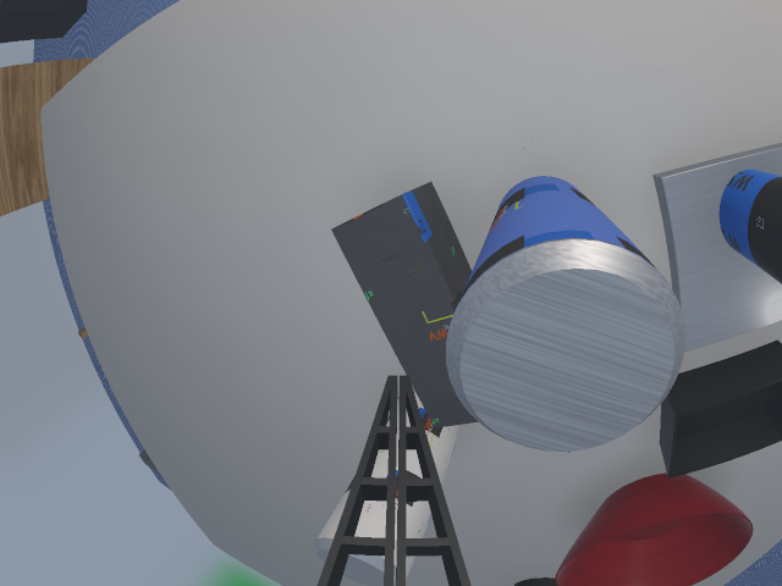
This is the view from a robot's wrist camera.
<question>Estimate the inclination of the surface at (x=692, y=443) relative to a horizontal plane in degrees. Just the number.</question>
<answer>90</answer>
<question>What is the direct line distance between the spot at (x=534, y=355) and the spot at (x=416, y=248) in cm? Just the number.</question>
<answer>9.9</answer>
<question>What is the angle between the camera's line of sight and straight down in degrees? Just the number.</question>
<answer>32</answer>
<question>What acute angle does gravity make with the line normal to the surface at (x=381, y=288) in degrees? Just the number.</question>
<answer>0</answer>
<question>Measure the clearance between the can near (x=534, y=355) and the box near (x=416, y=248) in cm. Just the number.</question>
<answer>2.2</answer>
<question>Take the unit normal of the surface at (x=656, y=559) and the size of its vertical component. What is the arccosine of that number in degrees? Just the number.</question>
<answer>60</answer>
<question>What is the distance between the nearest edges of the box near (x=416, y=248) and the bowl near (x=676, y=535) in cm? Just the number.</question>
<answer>13.0</answer>
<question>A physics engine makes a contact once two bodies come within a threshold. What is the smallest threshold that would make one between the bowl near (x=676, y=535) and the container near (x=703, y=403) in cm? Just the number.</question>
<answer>1.7</answer>
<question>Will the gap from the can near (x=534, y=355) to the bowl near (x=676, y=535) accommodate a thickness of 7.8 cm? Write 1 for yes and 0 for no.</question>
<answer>1</answer>
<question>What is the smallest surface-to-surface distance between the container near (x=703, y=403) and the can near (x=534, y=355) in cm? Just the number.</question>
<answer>10.6</answer>
